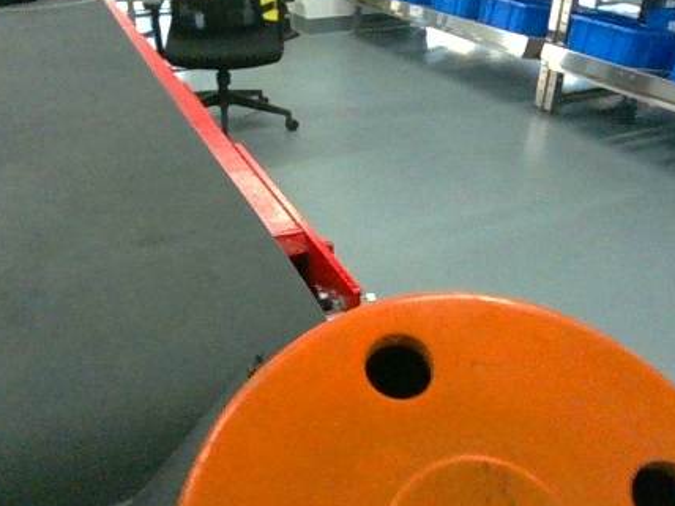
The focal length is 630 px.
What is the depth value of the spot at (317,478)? The camera is 7.4 cm from the spot at (317,478).
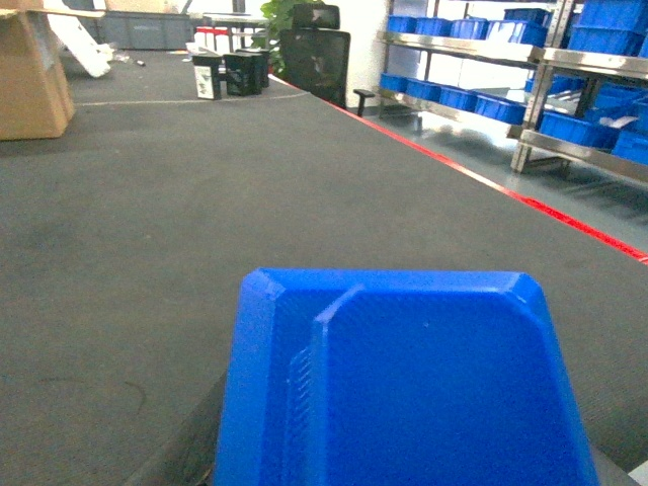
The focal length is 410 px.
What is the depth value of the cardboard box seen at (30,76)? The camera is 84.6 cm from the cardboard box seen at (30,76).
